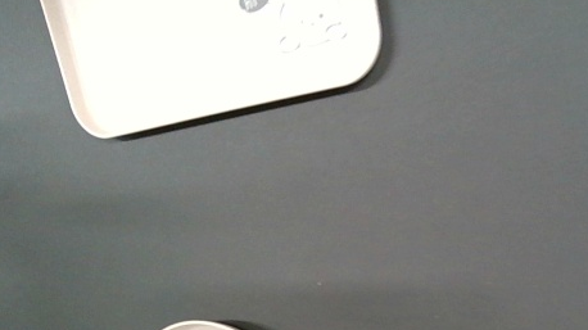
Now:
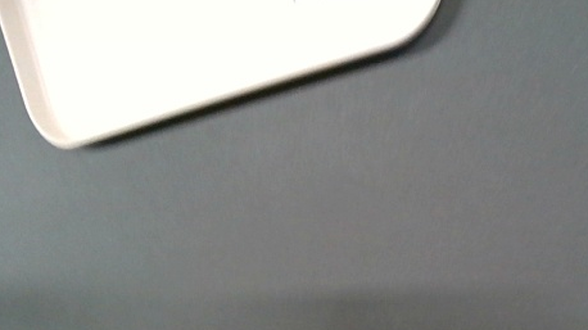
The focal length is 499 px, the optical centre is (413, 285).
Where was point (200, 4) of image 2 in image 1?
[210, 43]
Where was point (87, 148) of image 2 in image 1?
[118, 138]
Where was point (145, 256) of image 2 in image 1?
[162, 220]
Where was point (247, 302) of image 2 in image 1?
[240, 255]
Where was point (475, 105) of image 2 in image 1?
[398, 126]
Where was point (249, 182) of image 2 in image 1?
[244, 170]
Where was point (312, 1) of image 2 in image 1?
[291, 49]
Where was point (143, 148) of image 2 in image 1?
[163, 141]
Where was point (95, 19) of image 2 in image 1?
[128, 46]
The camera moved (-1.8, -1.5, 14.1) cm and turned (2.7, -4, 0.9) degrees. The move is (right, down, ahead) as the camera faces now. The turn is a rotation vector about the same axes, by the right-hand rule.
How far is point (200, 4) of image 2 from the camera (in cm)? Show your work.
In image 1: (210, 43)
Lens distortion: small
Corrected for the turn = (210, 43) rotated by (-2.7, 4, -0.9) degrees = (250, 80)
Disparity in y = 80 - 4 = 76 px
Pixels from centre = 80 - 285 = -205 px
Depth = (focal length · move down - pixels from centre · move ahead) / disparity = (499 · (-1.5) - (-205) · 14.1) / 76 = (-748.5 - (-2890.5)) / 76 = 2142 / 76 = 28.2 cm
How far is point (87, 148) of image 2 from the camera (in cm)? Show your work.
In image 1: (118, 138)
Lens distortion: small
Corrected for the turn = (118, 138) rotated by (-2.7, 4, -0.9) degrees = (164, 172)
Disparity in x = 164 - 87 = 77 px
Pixels from centre = 164 - 413 = -249 px
Depth = (focal length · move right - pixels from centre · move ahead) / disparity = (499 · (-1.8) - (-249) · 14.1) / 77 = (-898.2 - (-3510.9)) / 77 = 2612.7 / 77 = 33.9 cm
